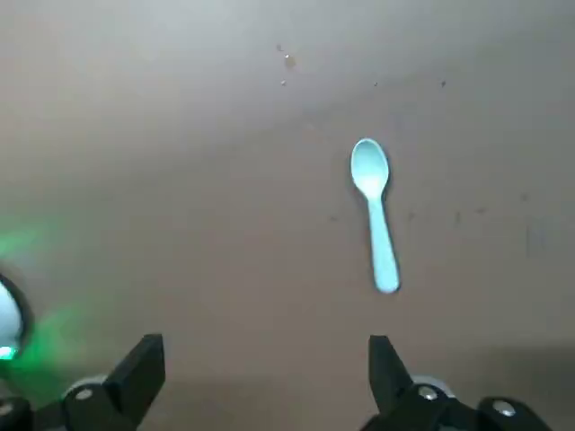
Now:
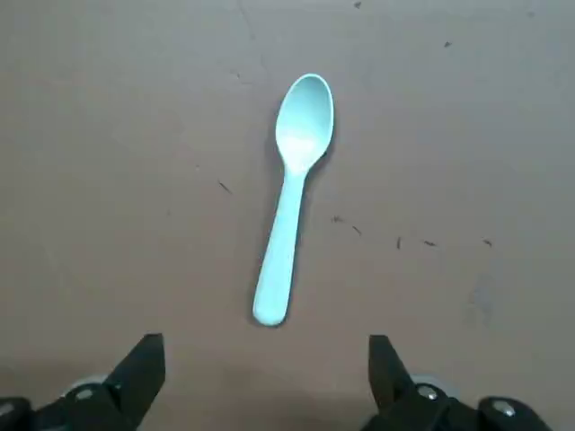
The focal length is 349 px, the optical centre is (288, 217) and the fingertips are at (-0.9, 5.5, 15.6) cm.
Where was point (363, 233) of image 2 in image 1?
[432, 218]
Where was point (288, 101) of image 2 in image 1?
[354, 159]
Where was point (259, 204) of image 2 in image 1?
[355, 221]
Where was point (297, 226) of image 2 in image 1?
[387, 228]
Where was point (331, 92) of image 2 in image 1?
[378, 144]
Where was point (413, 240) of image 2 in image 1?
[468, 211]
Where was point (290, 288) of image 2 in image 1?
[396, 267]
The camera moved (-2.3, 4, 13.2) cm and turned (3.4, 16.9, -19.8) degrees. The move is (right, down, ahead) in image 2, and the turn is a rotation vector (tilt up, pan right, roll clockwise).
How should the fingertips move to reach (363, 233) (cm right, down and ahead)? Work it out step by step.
In image 1: (432, 218)
Lens distortion: small
Corrected for the turn = (432, 218) rotated by (-3.4, -16.9, 19.8) degrees = (312, 266)
Shift in x = 312 - 363 = -51 px
Pixels from centre = 312 - 288 = 24 px
Depth = (focal length * move right - pixels from centre * move ahead) / shift = (349 * (-2.3) - 24 * 13.2) / (-51) = (-802.7 - 316.8) / (-51) = -1119.5 / (-51) = 22.0 cm
Right of the camera = (x - centre x) * depth / focal length = (363 - 288) * 22.0 / 349 = 4.7 cm
Down from the camera = (y - centre y) * depth / focal length = (233 - 217) * 22.0 / 349 = 1.0 cm
From the fingertips = (right, down, depth) - fingertips = (4.7, 1.0, 22.0) - (-0.9, 5.5, 15.6) = (5.6, -4.5, 6.4) cm
If I closed now, would that point be between the fingertips? no
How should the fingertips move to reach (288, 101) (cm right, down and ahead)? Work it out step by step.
In image 1: (354, 159)
Lens distortion: small
Corrected for the turn = (354, 159) rotated by (-3.4, -16.9, 19.8) degrees = (264, 188)
Shift in y = 188 - 101 = 87 px
Pixels from centre = 188 - 217 = -29 px
Depth = (focal length * move down - pixels from centre * move ahead) / shift = (349 * 4 - (-29) * 13.2) / 87 = (1396 - (-382.8)) / 87 = 1778.8 / 87 = 20.4 cm
Right of the camera = (x - centre x) * depth / focal length = (288 - 288) * 20.4 / 349 = 0.0 cm
Down from the camera = (y - centre y) * depth / focal length = (101 - 217) * 20.4 / 349 = -6.8 cm
From the fingertips = (right, down, depth) - fingertips = (0.0, -6.8, 20.4) - (-0.9, 5.5, 15.6) = (0.9, -12.3, 4.8) cm
If I closed now, would that point be between the fingertips? no
